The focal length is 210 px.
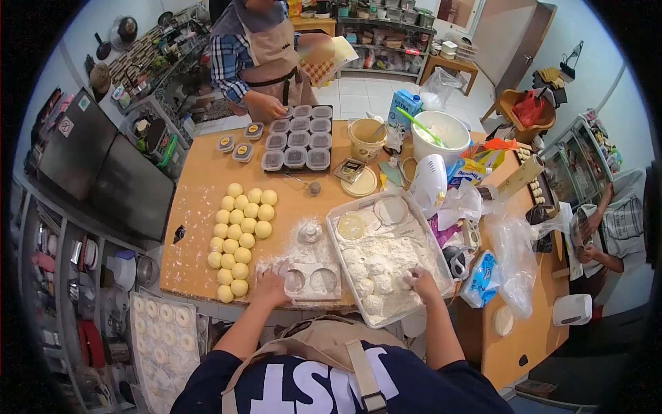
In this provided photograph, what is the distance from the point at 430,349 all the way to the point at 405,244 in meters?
0.336

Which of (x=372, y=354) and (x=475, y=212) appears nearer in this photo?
(x=372, y=354)

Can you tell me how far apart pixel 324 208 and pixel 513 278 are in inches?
28.07

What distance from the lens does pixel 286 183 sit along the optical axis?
2.351 feet

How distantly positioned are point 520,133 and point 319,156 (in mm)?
2082

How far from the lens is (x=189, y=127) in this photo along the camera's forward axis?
5.193 feet

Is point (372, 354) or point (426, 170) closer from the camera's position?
point (372, 354)

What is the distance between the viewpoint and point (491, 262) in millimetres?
556

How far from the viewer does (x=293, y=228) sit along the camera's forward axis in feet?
2.175

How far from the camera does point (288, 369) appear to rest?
219 millimetres

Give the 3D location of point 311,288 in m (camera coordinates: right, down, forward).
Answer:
(-0.072, 0.213, 0.592)

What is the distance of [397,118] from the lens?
738mm

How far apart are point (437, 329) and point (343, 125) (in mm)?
763

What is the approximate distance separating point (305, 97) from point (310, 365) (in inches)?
43.80

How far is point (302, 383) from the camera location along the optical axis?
19.8 cm

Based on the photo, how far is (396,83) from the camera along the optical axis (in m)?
2.010

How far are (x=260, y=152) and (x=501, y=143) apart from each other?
35.85 inches

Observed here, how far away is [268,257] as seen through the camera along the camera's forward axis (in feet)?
2.055

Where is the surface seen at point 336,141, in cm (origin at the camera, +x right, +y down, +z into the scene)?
(0.3, -28.7, 79.2)

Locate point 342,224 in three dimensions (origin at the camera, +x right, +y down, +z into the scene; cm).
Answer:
(2.0, 2.8, 63.7)
